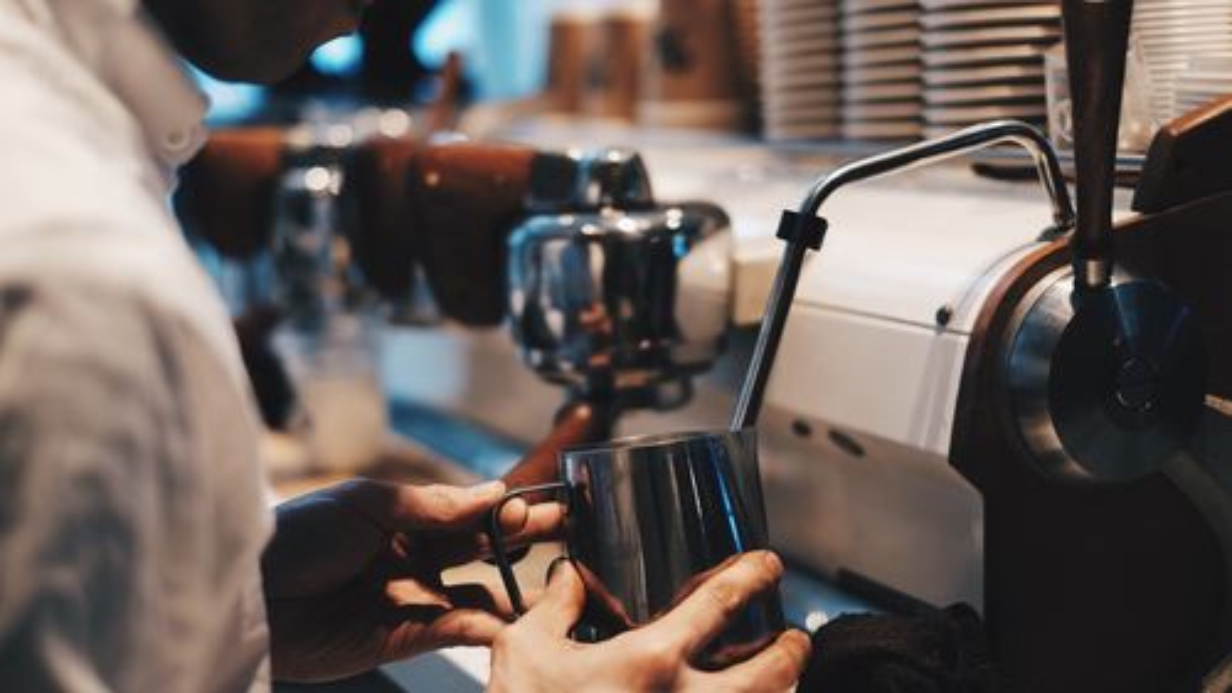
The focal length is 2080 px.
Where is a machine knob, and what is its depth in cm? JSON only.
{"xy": [1105, 378], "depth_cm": 102.6}
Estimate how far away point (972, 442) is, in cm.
104.8
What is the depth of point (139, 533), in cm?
82.2
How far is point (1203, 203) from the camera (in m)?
1.055
